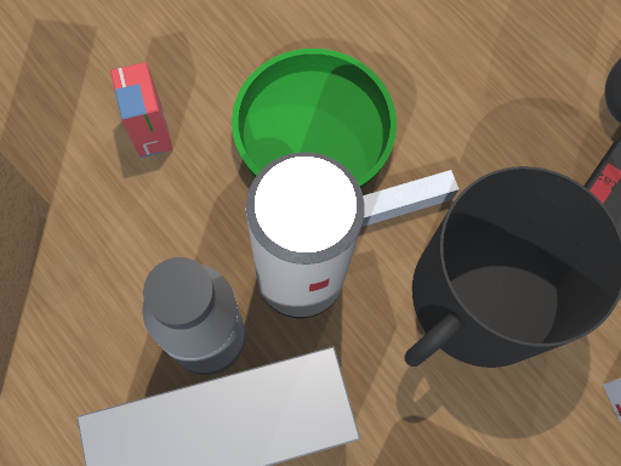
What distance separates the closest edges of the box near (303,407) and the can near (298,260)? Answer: 3 cm
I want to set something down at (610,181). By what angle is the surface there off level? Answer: 0°
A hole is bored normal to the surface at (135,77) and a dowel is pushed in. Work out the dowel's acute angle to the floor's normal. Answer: 0°
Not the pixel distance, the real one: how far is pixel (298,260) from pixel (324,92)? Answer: 20 cm
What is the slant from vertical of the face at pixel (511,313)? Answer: 90°
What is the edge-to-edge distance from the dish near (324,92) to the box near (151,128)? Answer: 4 cm
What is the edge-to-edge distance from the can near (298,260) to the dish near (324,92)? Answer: 2 cm
